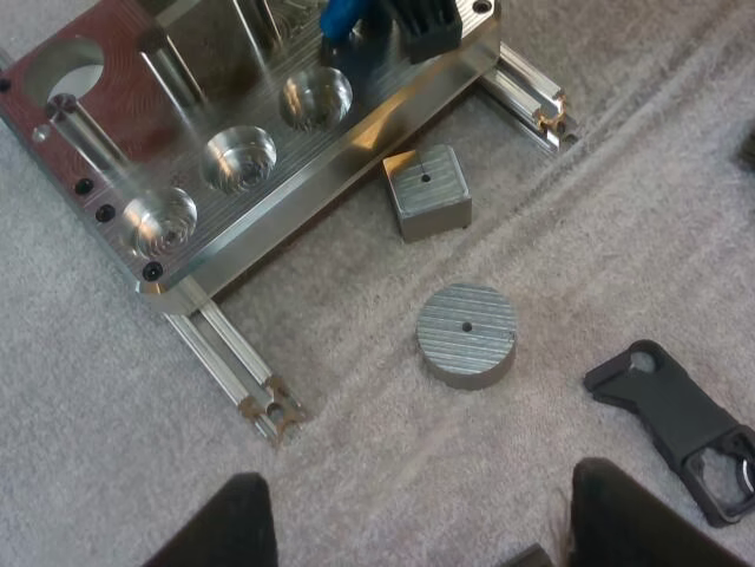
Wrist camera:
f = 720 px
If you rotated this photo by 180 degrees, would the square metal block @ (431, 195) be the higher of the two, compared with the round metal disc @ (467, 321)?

no

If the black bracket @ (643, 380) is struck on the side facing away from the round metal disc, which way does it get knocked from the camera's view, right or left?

left

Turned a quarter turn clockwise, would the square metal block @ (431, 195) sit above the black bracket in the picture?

yes

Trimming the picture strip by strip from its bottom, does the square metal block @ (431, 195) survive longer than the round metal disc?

yes

